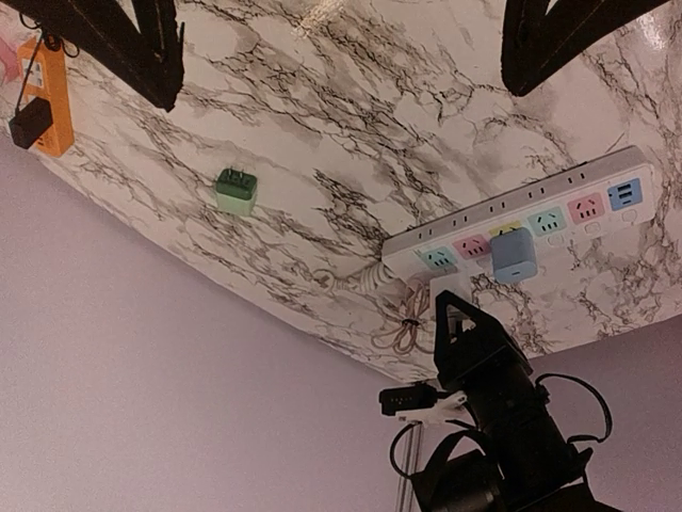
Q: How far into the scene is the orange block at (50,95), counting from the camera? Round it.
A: 0.28 m
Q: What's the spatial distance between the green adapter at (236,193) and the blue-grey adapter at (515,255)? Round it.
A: 0.29 m
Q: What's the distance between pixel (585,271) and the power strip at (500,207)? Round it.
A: 0.19 m
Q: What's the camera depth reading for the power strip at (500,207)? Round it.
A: 0.33 m
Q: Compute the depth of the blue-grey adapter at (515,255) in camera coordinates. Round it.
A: 0.32 m
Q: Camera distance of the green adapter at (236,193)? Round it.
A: 0.37 m
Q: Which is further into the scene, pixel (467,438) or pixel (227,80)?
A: pixel (467,438)
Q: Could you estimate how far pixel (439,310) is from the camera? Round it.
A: 0.34 m
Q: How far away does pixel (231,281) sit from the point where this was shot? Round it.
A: 0.58 m
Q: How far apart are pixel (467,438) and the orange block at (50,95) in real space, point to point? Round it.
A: 0.85 m
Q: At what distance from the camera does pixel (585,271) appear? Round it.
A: 0.41 m
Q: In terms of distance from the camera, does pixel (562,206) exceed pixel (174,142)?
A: nope
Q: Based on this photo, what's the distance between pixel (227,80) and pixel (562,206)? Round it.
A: 0.33 m
